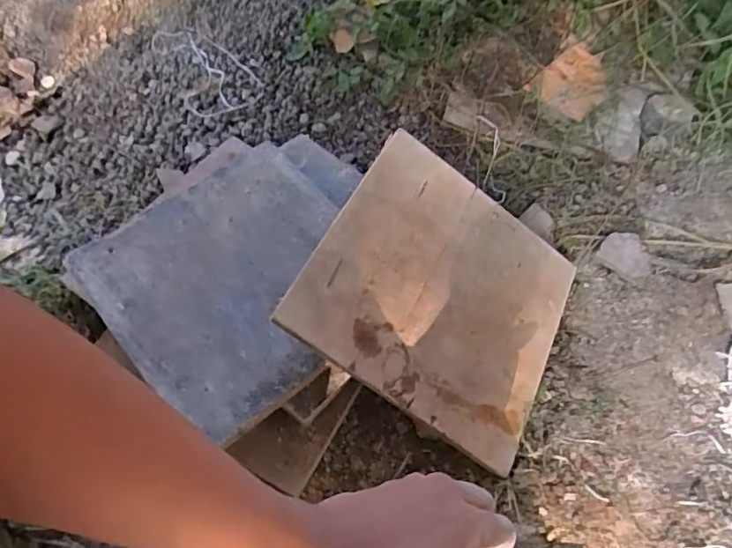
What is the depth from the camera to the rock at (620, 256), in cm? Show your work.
Opposite edges: (595, 256), (650, 256)
Actual size across the line of sight ≈ 6.1 cm
Apparent size = 650 − 595 = 55 px
Focal length ≈ 540 px
Depth = focal length × actual size ÷ apparent size = 540 × 6.1 ÷ 55 = 59.9 cm
